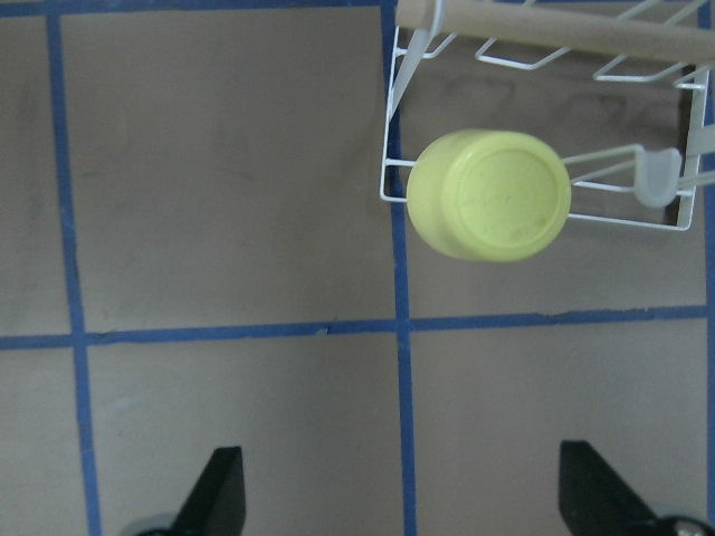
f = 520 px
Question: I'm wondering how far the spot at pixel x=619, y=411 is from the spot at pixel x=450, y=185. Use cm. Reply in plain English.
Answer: Measured in 3D, the distance from the spot at pixel x=450, y=185 to the spot at pixel x=619, y=411 is 27.8 centimetres.

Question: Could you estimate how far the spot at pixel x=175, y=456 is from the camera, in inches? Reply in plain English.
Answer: From the lens, the spot at pixel x=175, y=456 is about 15.4 inches away.

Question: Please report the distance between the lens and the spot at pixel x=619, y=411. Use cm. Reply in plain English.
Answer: The camera is separated from the spot at pixel x=619, y=411 by 39.9 centimetres.

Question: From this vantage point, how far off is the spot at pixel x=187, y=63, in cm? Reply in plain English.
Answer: The depth of the spot at pixel x=187, y=63 is 37.2 centimetres.

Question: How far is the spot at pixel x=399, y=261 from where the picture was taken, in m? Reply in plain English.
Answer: The spot at pixel x=399, y=261 lies at roughly 0.386 metres from the camera.

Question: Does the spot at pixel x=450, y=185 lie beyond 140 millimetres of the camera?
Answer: Yes

